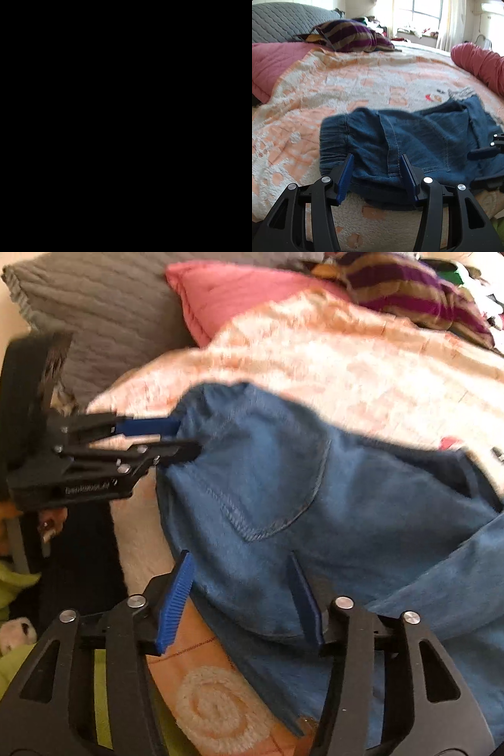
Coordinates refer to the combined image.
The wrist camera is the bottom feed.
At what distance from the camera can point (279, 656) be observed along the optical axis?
10.4 cm

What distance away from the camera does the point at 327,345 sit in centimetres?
36.9

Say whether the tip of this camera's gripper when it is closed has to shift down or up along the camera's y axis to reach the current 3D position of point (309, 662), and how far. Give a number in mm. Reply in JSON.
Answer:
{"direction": "down", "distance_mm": 45}

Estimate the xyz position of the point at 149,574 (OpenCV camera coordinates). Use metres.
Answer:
(-0.077, 0.054, 0.163)

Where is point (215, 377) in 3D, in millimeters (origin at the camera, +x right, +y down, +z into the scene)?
(-57, -203, 343)

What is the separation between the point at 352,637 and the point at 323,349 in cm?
45.0

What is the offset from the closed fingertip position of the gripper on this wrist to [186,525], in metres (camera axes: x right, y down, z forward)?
(-0.037, -0.020, 0.024)

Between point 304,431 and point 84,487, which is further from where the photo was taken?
point 304,431

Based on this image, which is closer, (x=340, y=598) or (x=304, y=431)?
(x=340, y=598)

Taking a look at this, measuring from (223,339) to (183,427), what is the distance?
33.6 centimetres

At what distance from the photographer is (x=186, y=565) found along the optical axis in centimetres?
10.6

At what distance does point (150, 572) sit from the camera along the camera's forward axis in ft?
0.539

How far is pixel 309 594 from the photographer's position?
8.2 centimetres

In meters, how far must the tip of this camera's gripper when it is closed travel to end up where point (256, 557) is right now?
0.016

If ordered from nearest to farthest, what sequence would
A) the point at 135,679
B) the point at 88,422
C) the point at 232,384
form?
the point at 135,679
the point at 88,422
the point at 232,384

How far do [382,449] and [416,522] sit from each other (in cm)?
8.1

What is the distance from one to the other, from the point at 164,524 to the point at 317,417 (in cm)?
15.7

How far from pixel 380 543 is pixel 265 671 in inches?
3.73

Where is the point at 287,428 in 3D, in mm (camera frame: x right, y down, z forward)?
(32, -67, 204)

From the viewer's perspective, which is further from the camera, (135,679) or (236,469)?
(236,469)

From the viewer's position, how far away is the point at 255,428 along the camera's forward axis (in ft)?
0.651

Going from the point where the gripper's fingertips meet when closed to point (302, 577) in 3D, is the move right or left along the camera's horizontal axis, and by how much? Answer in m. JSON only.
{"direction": "right", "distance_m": 0.027}

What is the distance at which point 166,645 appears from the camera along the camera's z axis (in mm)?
66

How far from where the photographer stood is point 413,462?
15.7 centimetres

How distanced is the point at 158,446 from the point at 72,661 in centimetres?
14.0

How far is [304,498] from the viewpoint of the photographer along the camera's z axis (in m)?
0.158

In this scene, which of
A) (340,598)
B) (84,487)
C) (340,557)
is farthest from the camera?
(340,557)
